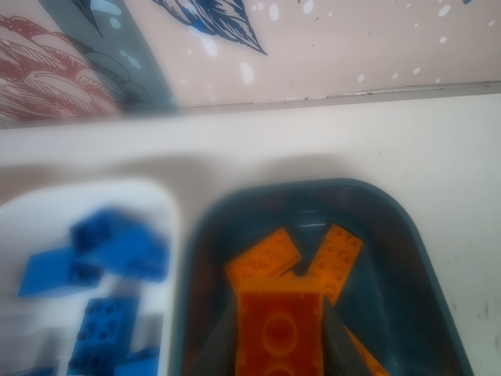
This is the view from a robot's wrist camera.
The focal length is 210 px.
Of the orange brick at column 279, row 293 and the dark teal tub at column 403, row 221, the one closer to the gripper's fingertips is the orange brick.
